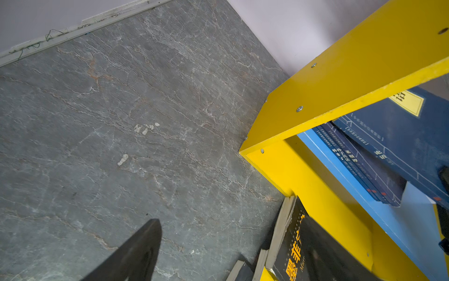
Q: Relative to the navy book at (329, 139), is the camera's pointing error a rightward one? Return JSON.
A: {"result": "no"}
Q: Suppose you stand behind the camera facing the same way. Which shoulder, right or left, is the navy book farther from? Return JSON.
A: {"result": "left"}
